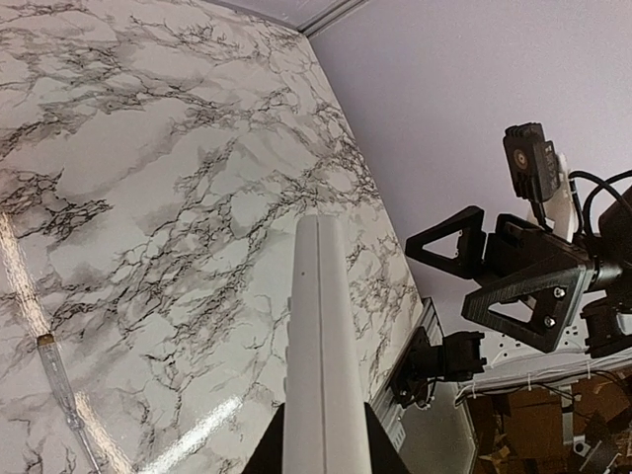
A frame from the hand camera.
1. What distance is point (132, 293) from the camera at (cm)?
25.4cm.
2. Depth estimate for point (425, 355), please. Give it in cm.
58.4cm.
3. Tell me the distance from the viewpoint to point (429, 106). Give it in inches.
25.3in.
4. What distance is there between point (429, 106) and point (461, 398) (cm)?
74.1cm.
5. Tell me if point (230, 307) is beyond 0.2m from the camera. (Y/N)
Y.
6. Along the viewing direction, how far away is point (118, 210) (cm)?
26.1cm.
